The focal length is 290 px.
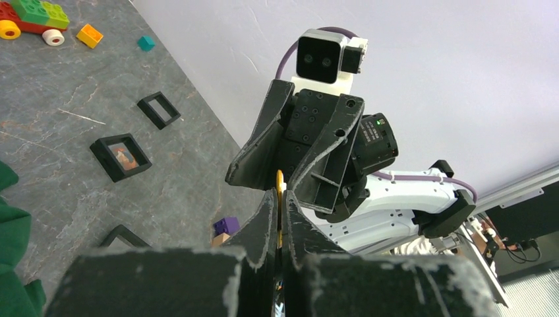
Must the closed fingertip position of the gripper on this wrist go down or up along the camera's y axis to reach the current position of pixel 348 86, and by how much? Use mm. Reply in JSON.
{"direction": "up", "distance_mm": 90}

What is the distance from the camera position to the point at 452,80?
26.80 inches

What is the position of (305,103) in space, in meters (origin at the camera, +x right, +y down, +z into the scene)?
(0.020, -0.051, 0.262)

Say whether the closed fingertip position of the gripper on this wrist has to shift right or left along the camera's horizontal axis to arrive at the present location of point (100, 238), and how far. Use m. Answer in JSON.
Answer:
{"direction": "left", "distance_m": 0.249}

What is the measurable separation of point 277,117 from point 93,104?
0.41m

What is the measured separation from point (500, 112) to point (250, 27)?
660 mm

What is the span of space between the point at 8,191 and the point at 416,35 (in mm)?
787

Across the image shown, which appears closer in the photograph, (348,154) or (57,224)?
(348,154)

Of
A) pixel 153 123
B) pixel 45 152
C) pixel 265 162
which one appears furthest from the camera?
pixel 153 123

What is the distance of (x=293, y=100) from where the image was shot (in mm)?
263

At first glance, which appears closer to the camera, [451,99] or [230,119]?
[451,99]

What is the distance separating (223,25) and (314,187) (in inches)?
26.85

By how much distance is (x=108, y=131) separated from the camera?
0.48 metres

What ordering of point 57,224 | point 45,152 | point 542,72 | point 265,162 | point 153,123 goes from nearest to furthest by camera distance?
point 265,162
point 57,224
point 45,152
point 153,123
point 542,72

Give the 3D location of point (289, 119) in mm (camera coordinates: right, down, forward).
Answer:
(5, -36, 262)

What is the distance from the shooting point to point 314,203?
232 mm

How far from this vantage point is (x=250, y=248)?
75 mm

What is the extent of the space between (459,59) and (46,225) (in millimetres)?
830

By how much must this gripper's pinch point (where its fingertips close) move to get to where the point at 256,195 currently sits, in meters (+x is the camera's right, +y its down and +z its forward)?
(-0.072, 0.078, 0.624)

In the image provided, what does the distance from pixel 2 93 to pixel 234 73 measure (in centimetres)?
50.9

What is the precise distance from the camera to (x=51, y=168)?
38.0 centimetres

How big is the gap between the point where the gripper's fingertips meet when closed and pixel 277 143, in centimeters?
10.8

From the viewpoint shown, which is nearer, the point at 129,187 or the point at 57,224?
the point at 57,224

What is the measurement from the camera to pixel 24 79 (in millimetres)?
411

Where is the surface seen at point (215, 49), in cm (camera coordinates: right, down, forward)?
(-19.1, -30.6, 78.9)

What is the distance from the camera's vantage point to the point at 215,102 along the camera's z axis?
84.0cm

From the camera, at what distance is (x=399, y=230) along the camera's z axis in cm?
50.9
